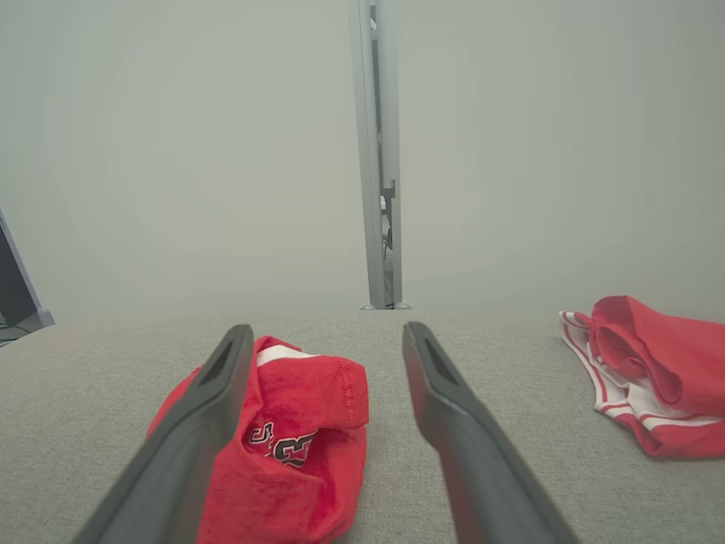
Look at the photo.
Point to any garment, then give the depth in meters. (300, 430), 0.21m
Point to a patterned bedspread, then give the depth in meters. I don't see the patterned bedspread anywhere in the frame.
